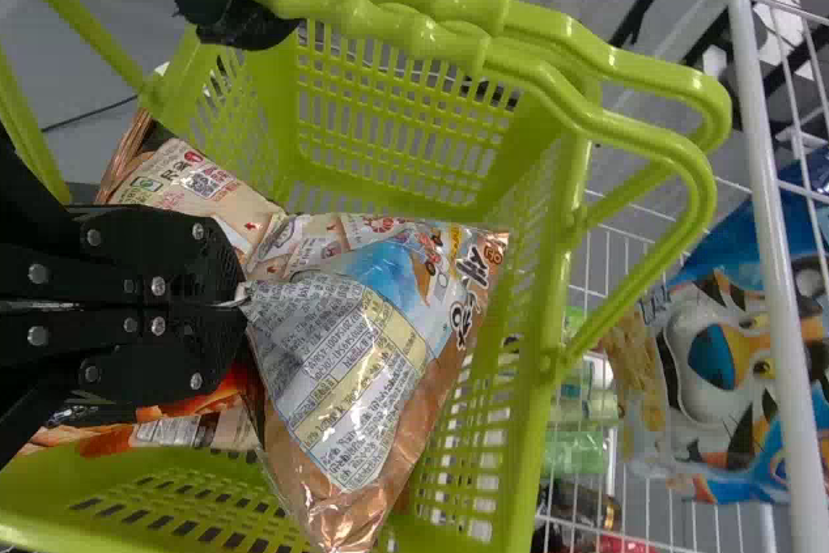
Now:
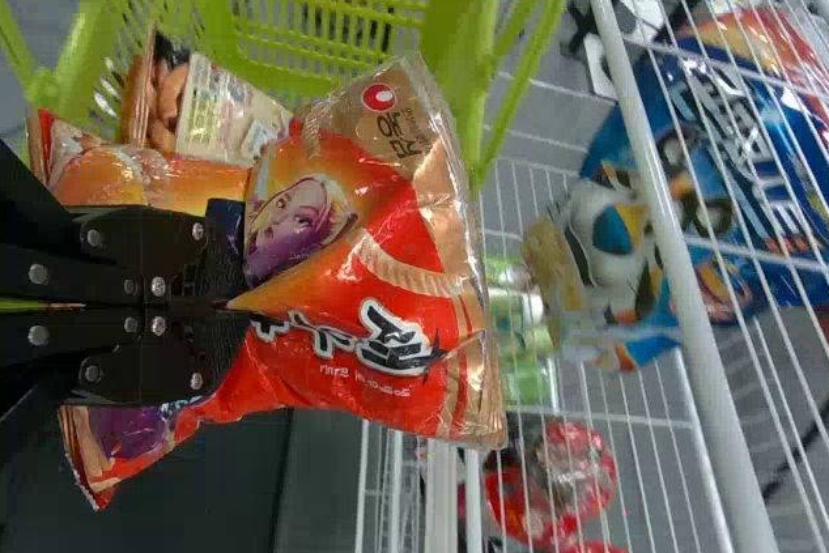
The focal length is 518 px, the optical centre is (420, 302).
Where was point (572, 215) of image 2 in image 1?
[668, 321]
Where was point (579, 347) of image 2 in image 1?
[653, 465]
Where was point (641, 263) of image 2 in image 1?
[743, 405]
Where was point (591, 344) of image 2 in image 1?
[667, 467]
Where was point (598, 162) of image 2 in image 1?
[710, 264]
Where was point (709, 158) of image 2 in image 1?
out of view
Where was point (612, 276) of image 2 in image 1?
[706, 408]
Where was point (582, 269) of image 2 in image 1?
[671, 388]
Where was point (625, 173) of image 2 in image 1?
[741, 292]
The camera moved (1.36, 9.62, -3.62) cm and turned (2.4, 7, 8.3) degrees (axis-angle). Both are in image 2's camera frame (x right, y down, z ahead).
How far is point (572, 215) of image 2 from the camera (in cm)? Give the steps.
In image 1: (668, 321)
Lens distortion: small
Corrected for the turn = (668, 321) rotated by (-2.4, -7, -8.3) degrees = (596, 311)
Disparity in y = 311 - 215 = 96 px
Pixels from centre = 311 - 302 = 9 px
Depth = (focal length × move down - pixels from centre × move ahead) / disparity = (518 × 9.62 - 9 × (-3.62)) / 96 = (4983.16 - (-32.58)) / 96 = 5015.74 / 96 = 52.2 cm
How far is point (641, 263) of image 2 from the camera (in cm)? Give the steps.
In image 1: (743, 405)
Lens distortion: small
Corrected for the turn = (743, 405) rotated by (-2.4, -7, -8.3) degrees = (675, 379)
Disparity in y = 379 - 263 = 116 px
Pixels from centre = 379 - 302 = 77 px
Depth = (focal length × move down - pixels from centre × move ahead) / disparity = (518 × 9.62 - 77 × (-3.62)) / 116 = (4983.16 - (-278.74)) / 116 = 5261.9 / 116 = 45.4 cm
